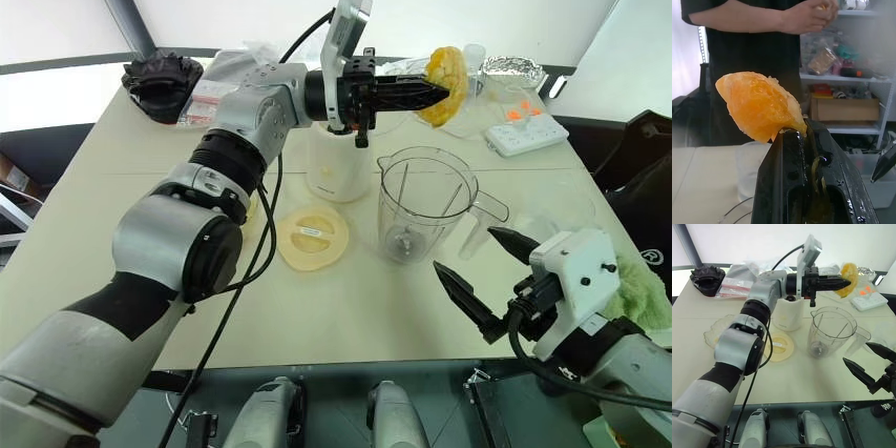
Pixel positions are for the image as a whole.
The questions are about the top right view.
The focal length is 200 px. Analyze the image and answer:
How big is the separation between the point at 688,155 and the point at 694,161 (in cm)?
3.5

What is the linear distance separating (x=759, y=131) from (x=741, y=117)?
0.011 metres

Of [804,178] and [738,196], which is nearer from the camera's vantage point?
[804,178]

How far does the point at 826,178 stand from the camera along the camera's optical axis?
6.3 centimetres

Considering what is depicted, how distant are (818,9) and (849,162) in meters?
0.491

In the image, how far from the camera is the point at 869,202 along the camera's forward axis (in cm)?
6.0

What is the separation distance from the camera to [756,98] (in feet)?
0.294

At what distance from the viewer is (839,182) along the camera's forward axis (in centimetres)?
6.2

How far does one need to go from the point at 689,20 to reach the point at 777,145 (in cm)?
59.8

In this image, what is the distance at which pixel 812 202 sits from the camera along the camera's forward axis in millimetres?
66

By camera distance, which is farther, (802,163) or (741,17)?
(741,17)

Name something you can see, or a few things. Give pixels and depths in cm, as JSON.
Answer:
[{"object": "person", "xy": [761, 28], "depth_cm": 52.3}]

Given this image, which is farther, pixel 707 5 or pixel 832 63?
pixel 832 63

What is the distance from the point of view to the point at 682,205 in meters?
0.405

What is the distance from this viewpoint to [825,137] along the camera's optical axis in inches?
3.14

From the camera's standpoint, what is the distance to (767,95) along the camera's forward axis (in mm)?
90

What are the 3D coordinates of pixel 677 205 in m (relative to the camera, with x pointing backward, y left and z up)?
(-0.403, 0.219, -0.194)

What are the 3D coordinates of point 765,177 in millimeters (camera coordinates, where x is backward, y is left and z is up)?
(-66, 6, -22)
